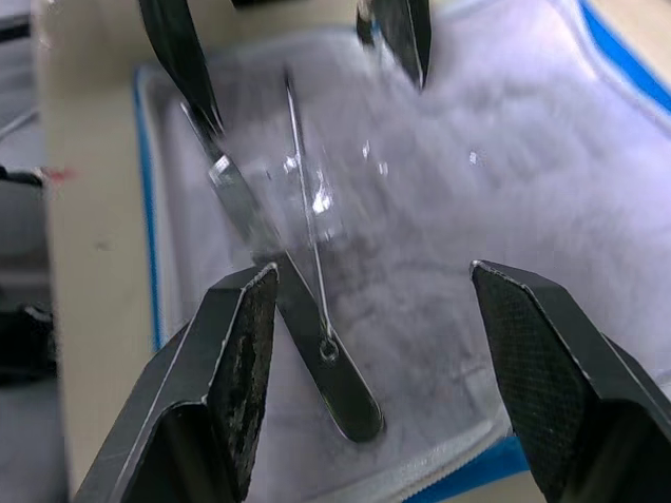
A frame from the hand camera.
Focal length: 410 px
camera depth of point column 294, row 195 (centimeters): 14
camera depth of point column 225, row 254 (centimeters): 13
camera depth of point column 312, row 102 (centimeters): 16
camera depth of point column 497, row 127 (centimeters): 15
camera depth of point column 344, row 356 (centimeters): 11
camera depth of point column 359, row 284 (centimeters): 12
measured depth of point column 356, row 328 (centimeters): 12
